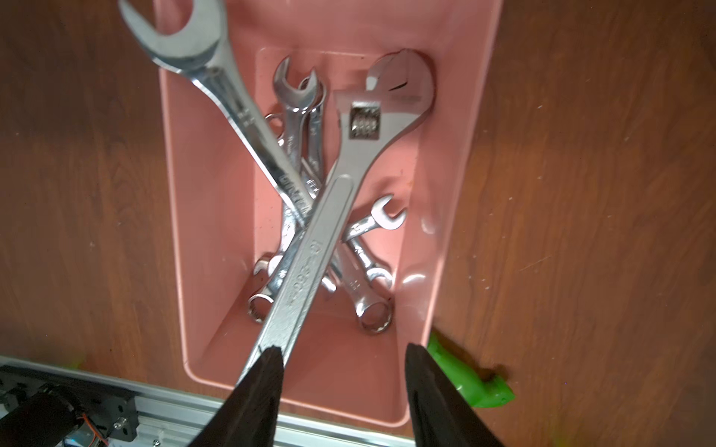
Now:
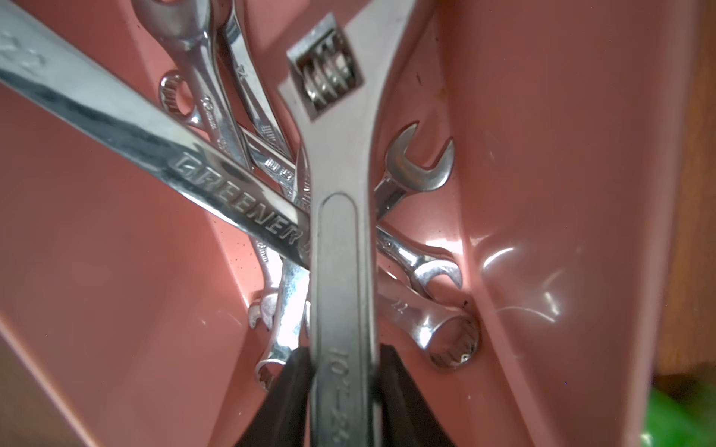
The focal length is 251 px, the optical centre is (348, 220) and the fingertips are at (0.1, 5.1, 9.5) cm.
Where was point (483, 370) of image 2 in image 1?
[387, 339]
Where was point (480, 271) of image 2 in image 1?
[401, 283]
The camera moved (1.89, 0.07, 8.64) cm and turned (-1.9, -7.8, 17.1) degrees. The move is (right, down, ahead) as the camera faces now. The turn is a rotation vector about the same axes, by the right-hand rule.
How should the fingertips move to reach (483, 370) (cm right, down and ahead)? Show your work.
Match in image 1: (387, 339)
Lens distortion: small
Without the rotation = (387, 339) rotated by (1.9, 7.8, -17.1) degrees = (455, 311)
Parallax in y = 311 - 370 = -59 px
Pixels from centre = 311 - 220 = 91 px
Depth = (focal length × move down - pixels from centre × move ahead) / parallax = (251 × 0.07 - 91 × 8.64) / (-59) = (17.57 - 786.24) / (-59) = -768.67 / (-59) = 13.0 cm
Right of the camera ≈ 7.0 cm
Down from the camera ≈ 7.3 cm
Offset = (right, down, depth) - fingertips = (7.0, 7.3, 13.0) - (0.1, 5.1, 9.5) = (6.9, 2.2, 3.5) cm
Would closing now pinch that exact spot? no
